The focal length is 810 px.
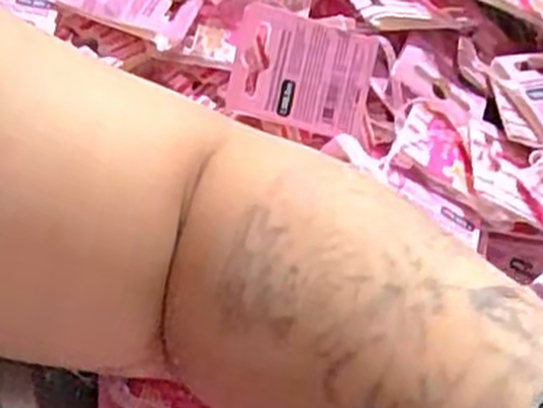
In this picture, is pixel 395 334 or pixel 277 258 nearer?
pixel 395 334

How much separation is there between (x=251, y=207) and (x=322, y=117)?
11.6 cm

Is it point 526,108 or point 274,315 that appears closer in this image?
point 274,315

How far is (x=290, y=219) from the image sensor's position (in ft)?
0.721

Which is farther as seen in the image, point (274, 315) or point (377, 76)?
point (377, 76)

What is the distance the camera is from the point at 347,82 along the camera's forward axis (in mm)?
338

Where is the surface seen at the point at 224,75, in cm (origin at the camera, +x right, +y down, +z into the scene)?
(-2.0, -5.4, 34.1)

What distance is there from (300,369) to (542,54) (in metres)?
0.226

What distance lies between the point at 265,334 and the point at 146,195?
0.176ft

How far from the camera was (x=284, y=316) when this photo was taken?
0.211 metres

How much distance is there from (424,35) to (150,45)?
0.119m

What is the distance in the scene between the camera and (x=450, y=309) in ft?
0.627

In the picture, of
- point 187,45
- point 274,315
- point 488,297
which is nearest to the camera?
point 488,297

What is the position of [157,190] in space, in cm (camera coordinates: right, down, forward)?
(-3.3, -0.4, 23.7)

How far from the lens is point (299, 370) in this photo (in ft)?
0.687

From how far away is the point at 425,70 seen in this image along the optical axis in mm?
349

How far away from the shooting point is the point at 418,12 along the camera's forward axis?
351mm

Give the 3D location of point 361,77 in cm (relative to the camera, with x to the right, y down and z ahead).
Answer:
(3.8, -5.3, 34.1)

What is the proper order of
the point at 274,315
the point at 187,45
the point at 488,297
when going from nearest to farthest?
1. the point at 488,297
2. the point at 274,315
3. the point at 187,45

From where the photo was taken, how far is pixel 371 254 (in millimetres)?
208

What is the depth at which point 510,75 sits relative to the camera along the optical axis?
35.4cm

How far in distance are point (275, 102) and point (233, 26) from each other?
40mm
